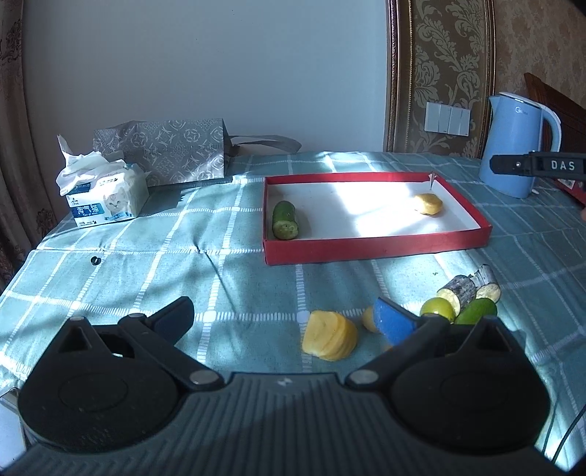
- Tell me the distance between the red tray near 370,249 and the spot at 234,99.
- 24.5 inches
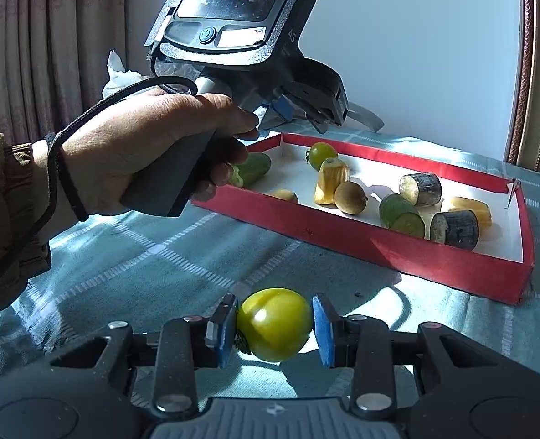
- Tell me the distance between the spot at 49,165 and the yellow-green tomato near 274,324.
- 5.5 inches
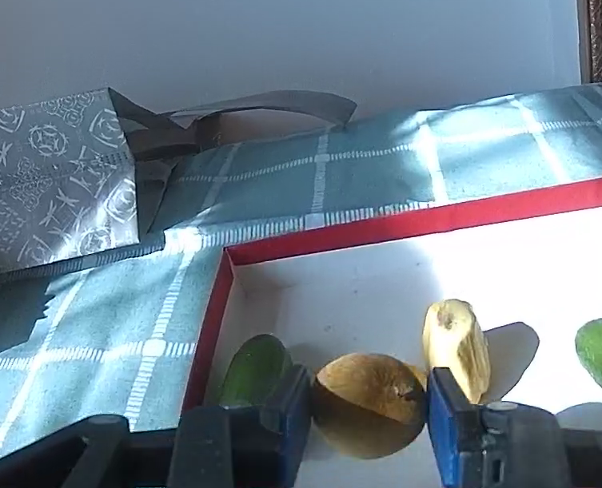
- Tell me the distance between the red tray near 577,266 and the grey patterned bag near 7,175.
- 16.1 inches
